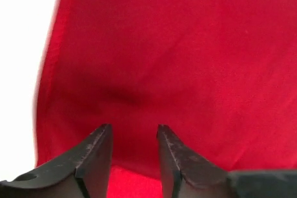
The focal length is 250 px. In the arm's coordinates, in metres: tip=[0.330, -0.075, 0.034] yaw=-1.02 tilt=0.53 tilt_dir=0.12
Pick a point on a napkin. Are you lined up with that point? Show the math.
Napkin: at (194, 40)
Going straight down, the gripper lands at: (127, 112)
Gap right in the picture ≈ 0.043 m
Gap up in the picture ≈ 0.047 m
Picture right, in the arm's axes = (cos(yaw), sin(yaw)) = (cos(-1.02), sin(-1.02)) = (0.523, -0.852)
Picture up, in the arm's axes = (-sin(yaw), cos(yaw)) = (0.852, 0.523)
Move = gap right × picture right + gap up × picture up = 0.043 × (0.523, -0.852) + 0.047 × (0.852, 0.523) = (0.063, -0.012) m
Goal = tip + move = (0.330, -0.075) + (0.063, -0.012) = (0.393, -0.087) m
Distance to move = √(0.063² + (-0.012)²) = 0.064 m
Lined up (within 0.02 m)? 0.064 ≥ 0.02, so no
